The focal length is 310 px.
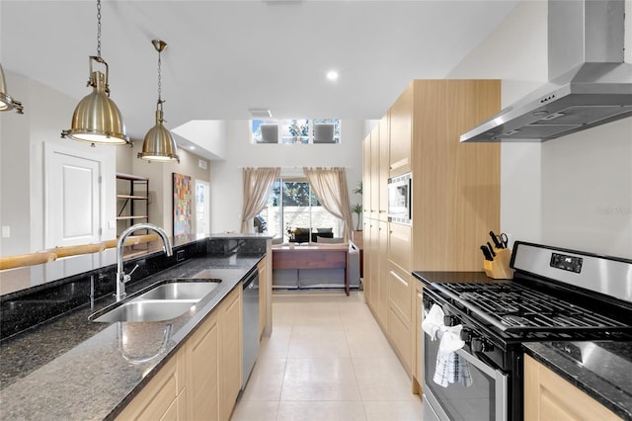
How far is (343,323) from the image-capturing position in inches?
139

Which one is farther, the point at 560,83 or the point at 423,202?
the point at 423,202

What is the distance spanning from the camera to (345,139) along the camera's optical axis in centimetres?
793

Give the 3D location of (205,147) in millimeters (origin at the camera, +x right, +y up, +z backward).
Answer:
(-2336, 1330, -6488)

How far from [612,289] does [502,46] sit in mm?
1646

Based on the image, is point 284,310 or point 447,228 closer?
point 447,228

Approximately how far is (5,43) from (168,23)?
141cm

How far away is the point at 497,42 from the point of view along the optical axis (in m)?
2.11

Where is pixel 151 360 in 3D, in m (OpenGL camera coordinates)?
(-0.49, -0.45, -0.92)

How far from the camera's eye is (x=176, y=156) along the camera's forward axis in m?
2.64

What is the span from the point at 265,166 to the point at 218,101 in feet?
14.2

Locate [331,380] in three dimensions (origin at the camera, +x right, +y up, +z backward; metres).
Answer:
(0.12, -1.32, -2.38)

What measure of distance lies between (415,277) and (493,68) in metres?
1.57

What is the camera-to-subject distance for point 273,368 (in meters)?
2.56

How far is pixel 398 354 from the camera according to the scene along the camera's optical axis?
2598mm

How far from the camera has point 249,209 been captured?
310 inches

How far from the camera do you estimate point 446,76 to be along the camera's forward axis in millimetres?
2859

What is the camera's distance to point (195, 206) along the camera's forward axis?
700 centimetres

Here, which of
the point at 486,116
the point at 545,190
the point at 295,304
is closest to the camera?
the point at 545,190

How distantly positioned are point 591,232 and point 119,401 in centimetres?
190

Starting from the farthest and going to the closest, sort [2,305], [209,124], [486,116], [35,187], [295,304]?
[209,124]
[295,304]
[35,187]
[486,116]
[2,305]

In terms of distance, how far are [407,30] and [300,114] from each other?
217 cm

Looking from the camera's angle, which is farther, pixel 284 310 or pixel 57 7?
pixel 284 310
